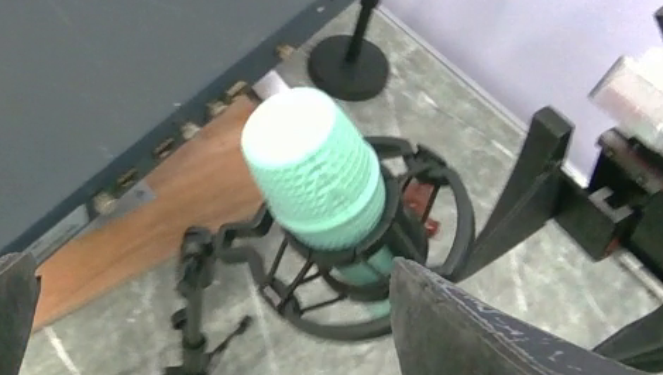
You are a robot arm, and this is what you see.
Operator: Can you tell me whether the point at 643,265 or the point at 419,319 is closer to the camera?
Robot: It's the point at 419,319.
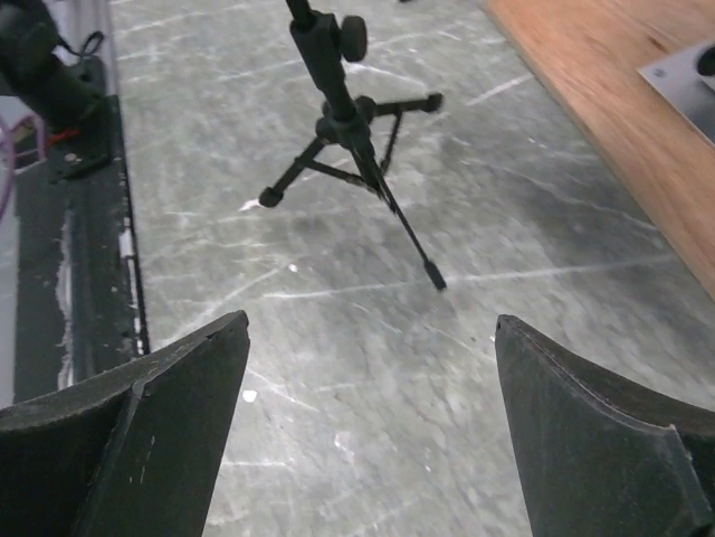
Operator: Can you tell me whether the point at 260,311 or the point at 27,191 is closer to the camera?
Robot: It's the point at 260,311.
